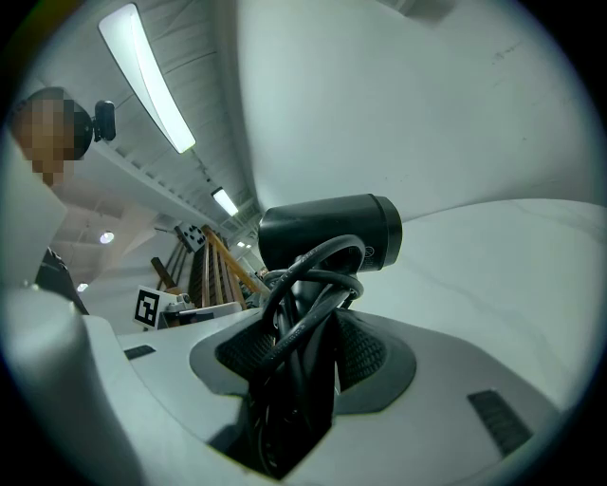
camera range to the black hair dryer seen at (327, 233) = 11.7 cm
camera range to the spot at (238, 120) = 115.2 cm
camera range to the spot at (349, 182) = 73.6 cm
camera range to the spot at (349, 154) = 59.8 cm
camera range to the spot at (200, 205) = 234.9 cm
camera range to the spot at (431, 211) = 45.2 cm
